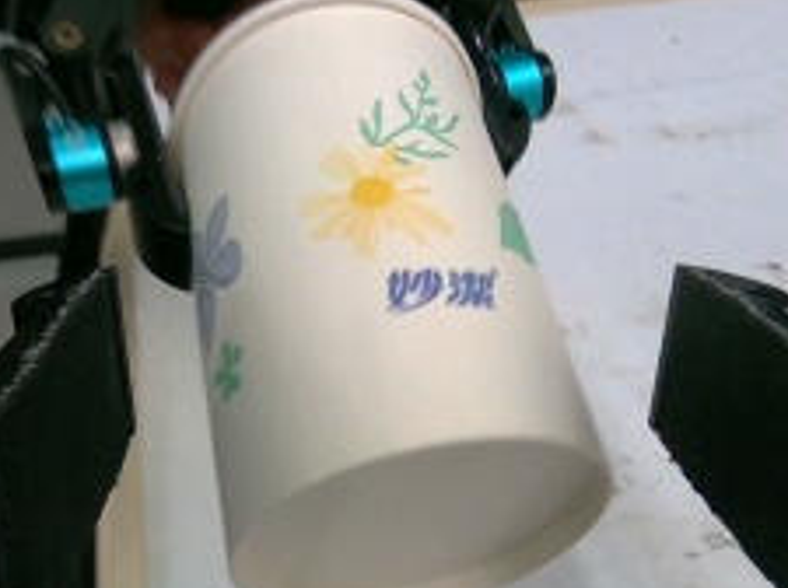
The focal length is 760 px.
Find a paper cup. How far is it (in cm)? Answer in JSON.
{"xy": [411, 460], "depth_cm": 8.6}
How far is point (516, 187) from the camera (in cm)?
36.8
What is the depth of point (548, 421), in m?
0.091
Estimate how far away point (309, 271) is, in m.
0.100
